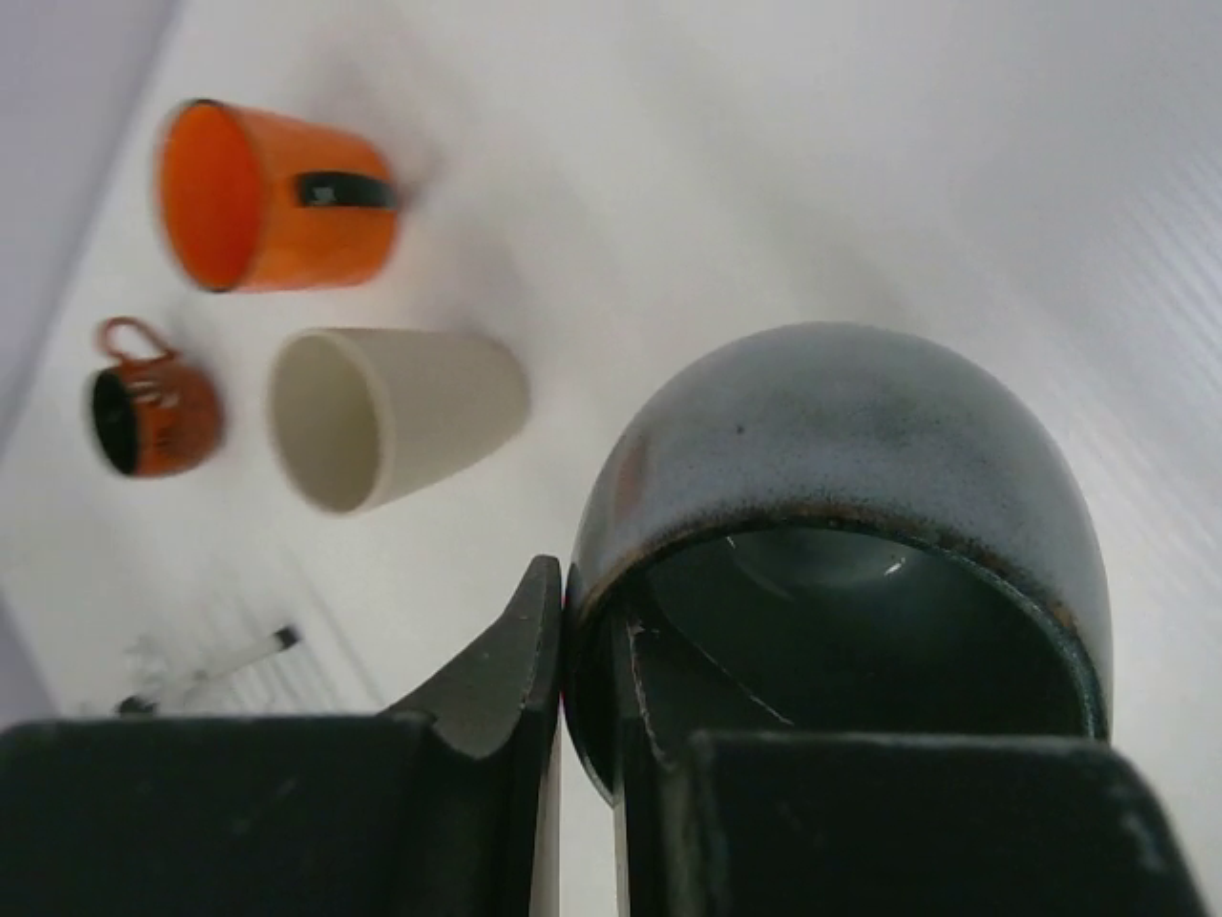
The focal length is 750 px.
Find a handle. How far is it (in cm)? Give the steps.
Location: (319, 190)
Edges: (296, 188), (393, 191)
Size in the image = √((393 − 296)² + (191 − 188)²) = 97 px
Actual size ≈ 4.2 cm
Distance from the camera = focal length × actual size / size in the image = 750 × 4.2 / 97 = 32.5 cm
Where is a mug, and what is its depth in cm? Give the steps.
Location: (155, 409)
Edges: (155, 333), (155, 476)
Size in the image = 476 − 333 = 143 px
Actual size ≈ 9.9 cm
Distance from the camera = focal length × actual size / size in the image = 750 × 9.9 / 143 = 51.9 cm
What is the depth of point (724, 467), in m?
0.10
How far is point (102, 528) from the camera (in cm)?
65.6
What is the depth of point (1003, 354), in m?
0.26
